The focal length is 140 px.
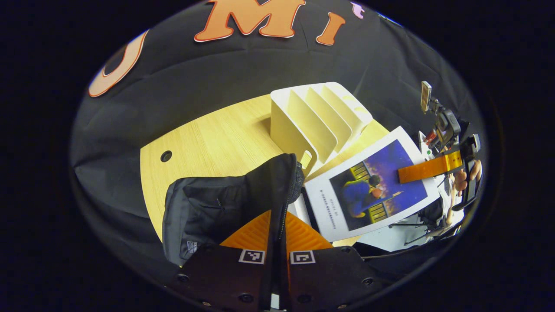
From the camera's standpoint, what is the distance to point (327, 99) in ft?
1.581

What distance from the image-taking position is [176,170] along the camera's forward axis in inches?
15.59

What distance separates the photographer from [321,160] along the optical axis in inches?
18.10

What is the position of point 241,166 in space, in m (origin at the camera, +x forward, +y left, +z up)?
(0.432, 0.112, -0.026)

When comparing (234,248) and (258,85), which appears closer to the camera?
(234,248)

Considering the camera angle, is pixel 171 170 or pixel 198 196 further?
pixel 171 170

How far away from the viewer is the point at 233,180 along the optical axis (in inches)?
13.85

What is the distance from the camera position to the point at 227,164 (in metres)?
0.431

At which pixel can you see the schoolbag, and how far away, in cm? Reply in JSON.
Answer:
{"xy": [226, 203], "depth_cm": 31.9}

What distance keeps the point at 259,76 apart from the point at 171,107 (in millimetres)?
400

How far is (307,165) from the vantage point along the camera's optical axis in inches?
15.12

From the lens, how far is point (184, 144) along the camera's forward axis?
46.0 centimetres

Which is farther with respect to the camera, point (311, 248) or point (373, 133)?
point (373, 133)

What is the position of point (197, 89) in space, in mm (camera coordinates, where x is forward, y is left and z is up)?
(398, 296, 299)

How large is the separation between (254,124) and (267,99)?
0.705ft

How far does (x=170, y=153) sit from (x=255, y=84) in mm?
501

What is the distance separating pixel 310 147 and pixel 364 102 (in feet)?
2.779

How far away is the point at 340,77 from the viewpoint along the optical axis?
612 mm
